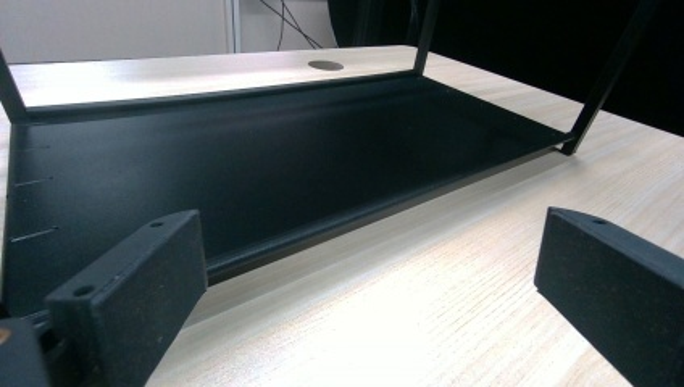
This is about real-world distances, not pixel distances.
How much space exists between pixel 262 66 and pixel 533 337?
0.321 meters

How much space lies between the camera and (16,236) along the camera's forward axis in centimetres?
12.2

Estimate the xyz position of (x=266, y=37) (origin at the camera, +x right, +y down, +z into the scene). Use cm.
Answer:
(-22.9, -47.7, 106.5)

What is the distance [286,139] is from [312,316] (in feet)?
0.394

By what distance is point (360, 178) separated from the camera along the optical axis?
18.2 cm

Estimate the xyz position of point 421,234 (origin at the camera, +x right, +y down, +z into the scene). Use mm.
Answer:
(37, 19, 165)

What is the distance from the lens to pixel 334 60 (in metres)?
0.406

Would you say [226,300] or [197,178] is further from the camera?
[197,178]

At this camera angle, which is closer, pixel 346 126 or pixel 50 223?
pixel 50 223

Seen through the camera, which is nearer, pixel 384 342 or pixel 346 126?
pixel 384 342

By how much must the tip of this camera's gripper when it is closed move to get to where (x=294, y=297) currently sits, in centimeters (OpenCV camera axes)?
(-2.7, 3.0, 1.2)

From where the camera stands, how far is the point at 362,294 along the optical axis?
131mm

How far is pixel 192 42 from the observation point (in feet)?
3.220

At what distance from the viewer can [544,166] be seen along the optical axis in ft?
0.803

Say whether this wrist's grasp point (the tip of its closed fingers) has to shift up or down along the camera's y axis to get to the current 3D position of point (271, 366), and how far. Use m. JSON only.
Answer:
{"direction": "down", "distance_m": 0.044}

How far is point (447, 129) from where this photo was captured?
257mm

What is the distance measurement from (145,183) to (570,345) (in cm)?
18.3

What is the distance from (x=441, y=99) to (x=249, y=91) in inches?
6.68

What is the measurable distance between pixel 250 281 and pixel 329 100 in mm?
182

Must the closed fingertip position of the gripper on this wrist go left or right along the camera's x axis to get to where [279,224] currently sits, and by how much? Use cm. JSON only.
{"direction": "left", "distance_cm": 3.5}

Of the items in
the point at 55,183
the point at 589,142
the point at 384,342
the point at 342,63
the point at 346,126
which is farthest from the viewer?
the point at 342,63

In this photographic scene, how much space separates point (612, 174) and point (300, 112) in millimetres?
226

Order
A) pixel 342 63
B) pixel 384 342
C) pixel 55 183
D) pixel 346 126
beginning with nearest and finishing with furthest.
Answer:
pixel 384 342 < pixel 55 183 < pixel 346 126 < pixel 342 63

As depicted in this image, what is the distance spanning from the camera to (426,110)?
28.8 centimetres

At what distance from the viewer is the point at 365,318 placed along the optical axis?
0.400ft

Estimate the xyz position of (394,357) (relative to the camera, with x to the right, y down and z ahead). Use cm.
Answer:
(1.7, 5.2, 11.1)

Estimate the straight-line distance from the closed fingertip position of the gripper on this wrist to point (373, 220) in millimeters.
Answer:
51
